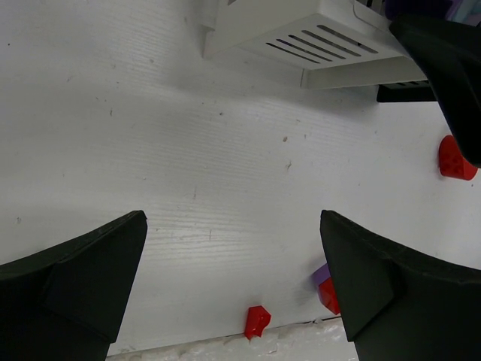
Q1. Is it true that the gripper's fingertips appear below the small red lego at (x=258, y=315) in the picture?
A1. No.

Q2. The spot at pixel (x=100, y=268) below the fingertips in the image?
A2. Yes.

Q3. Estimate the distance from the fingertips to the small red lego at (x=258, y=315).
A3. 0.190 metres.

